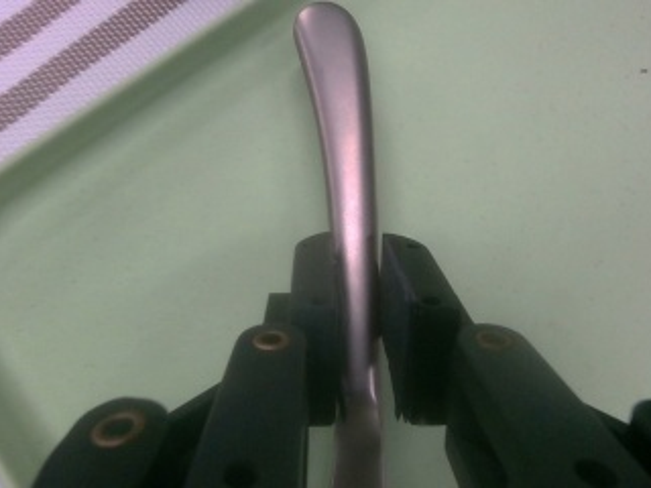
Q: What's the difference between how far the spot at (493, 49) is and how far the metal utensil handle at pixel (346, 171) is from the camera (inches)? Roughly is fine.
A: 2 inches
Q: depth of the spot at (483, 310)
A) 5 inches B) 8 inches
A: A)
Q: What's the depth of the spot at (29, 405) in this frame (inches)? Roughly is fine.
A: 4 inches
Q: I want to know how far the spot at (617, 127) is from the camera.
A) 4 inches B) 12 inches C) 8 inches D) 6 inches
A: D)
